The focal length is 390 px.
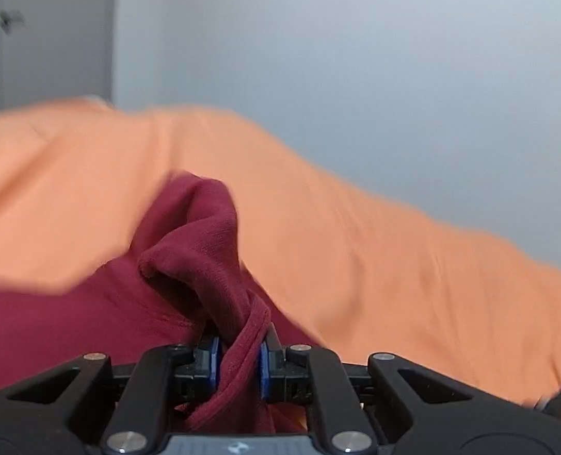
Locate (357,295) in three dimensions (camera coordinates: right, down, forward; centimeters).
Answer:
(7.2, 6.2, 35.6)

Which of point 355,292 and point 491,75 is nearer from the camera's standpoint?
point 355,292

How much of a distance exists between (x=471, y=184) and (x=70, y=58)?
260.6 cm

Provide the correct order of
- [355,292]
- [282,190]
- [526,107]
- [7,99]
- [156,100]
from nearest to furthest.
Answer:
[355,292] → [282,190] → [526,107] → [7,99] → [156,100]

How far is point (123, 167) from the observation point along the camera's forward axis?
20.82 inches

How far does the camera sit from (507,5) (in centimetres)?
103.6

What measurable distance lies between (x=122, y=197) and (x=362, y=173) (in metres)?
1.440

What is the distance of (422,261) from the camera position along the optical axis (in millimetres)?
426

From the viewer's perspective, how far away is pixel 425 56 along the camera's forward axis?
1361 millimetres

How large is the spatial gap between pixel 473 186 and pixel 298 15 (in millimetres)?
1151

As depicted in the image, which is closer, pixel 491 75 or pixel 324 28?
pixel 491 75

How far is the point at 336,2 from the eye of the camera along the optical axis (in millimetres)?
1559

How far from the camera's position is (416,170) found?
155.6 cm

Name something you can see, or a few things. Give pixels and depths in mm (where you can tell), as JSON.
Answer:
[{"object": "orange bedsheet", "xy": [417, 252], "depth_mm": 439}, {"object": "maroon garment", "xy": [185, 252]}]

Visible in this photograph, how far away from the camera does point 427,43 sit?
52.57 inches

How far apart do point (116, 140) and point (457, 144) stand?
4.126ft

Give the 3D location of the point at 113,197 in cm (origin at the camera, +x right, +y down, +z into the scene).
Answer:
(-20.9, -3.9, 45.8)

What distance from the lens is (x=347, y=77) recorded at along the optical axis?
1661 millimetres
